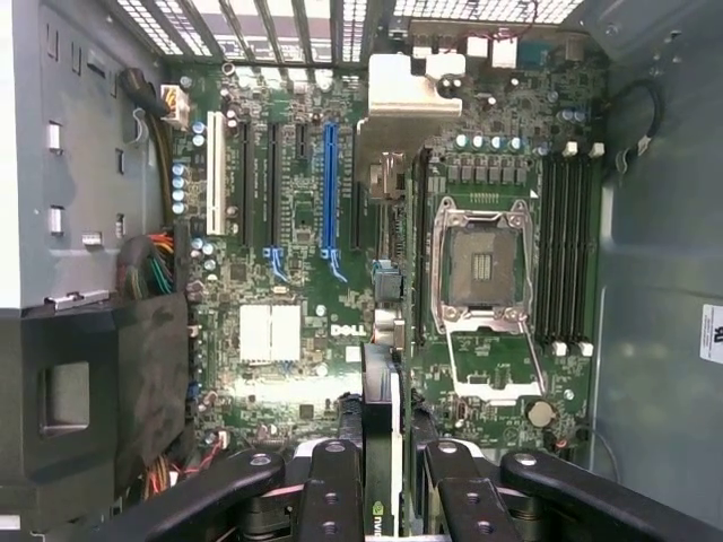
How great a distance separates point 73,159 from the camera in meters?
0.219

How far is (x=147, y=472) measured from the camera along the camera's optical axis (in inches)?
10.45

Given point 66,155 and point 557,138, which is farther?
point 557,138

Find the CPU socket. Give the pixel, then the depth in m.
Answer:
[482,272], 0.336 m

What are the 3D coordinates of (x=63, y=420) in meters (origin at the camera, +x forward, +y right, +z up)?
(0.202, -0.136, -0.066)

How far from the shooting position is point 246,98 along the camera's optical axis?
1.056ft

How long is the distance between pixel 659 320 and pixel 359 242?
202 millimetres

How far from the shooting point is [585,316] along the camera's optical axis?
34.3 centimetres

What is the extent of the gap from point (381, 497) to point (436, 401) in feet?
0.739

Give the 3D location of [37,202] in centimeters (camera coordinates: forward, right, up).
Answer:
(19.4, -14.2, 3.2)

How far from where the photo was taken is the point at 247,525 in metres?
0.090

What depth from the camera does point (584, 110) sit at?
0.334 m

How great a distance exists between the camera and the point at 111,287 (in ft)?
0.834

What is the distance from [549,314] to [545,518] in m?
0.268

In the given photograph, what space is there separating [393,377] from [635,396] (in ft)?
0.784

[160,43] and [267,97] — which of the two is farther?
[267,97]

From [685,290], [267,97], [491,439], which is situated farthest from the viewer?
[491,439]

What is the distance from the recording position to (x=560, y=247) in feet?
1.100

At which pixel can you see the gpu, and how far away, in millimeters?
(382, 419), 131 millimeters
